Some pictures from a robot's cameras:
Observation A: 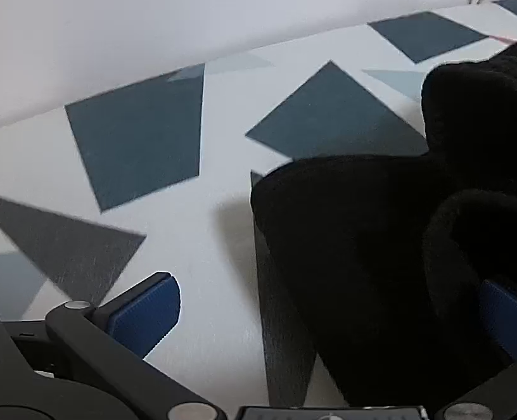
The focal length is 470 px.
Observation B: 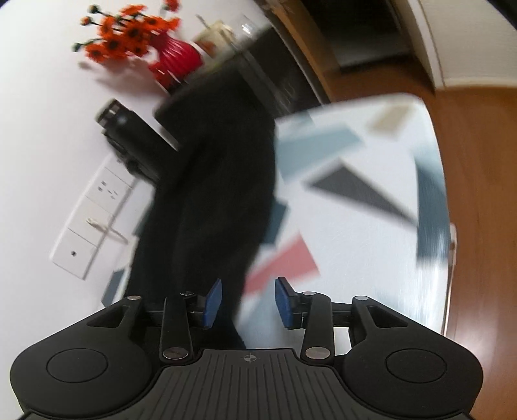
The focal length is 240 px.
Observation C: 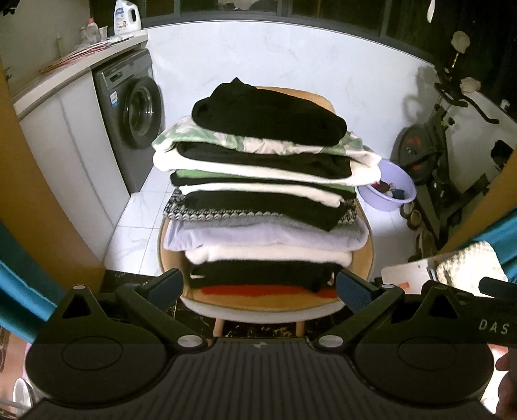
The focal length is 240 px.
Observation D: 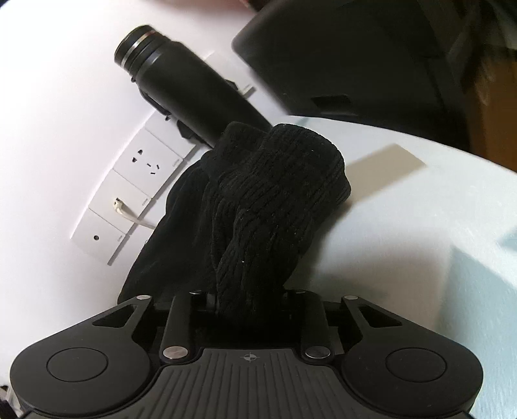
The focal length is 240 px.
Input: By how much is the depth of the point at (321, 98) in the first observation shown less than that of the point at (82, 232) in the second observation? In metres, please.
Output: 0.169
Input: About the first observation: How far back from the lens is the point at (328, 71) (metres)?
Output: 0.348
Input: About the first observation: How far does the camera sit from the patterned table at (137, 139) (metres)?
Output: 0.297
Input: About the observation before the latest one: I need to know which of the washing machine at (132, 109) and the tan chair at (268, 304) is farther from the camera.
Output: washing machine
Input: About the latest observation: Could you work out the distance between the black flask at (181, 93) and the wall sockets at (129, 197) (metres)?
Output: 0.212
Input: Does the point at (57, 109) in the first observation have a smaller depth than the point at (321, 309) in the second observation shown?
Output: No
